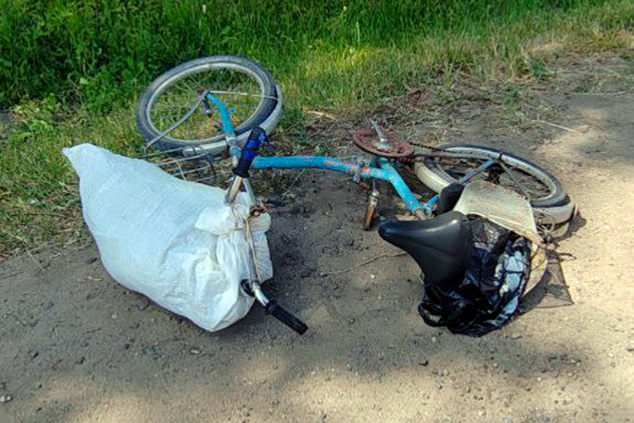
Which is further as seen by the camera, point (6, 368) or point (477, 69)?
point (477, 69)

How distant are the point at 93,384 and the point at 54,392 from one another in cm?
14

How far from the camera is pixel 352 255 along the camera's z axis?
9.93 ft

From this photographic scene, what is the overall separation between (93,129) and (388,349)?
2.55 metres

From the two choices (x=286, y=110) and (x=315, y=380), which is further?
(x=286, y=110)

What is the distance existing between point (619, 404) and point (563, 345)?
30 cm

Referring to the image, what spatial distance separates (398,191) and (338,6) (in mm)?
2768

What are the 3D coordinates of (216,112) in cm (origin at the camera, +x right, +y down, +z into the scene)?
(-59, -57, 389)

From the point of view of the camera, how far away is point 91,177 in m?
2.82

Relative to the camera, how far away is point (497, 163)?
127 inches

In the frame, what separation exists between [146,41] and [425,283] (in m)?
3.17

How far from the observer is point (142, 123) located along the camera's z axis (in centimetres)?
370

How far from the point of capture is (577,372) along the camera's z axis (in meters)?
2.41

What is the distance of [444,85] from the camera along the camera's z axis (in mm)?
4414

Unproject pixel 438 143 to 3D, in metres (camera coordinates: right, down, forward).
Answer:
(0.70, -0.39, 3.84)

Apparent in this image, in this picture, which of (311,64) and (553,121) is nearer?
(553,121)

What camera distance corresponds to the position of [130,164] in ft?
9.38

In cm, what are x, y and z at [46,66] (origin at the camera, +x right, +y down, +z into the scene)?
(-194, -104, 478)

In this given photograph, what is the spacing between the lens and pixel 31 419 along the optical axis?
7.77ft

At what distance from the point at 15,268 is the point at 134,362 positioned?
92cm

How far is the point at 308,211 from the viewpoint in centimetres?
333

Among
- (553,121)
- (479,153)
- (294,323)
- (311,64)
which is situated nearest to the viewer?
(294,323)

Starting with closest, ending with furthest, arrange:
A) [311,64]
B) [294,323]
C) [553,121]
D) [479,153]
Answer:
[294,323]
[479,153]
[553,121]
[311,64]
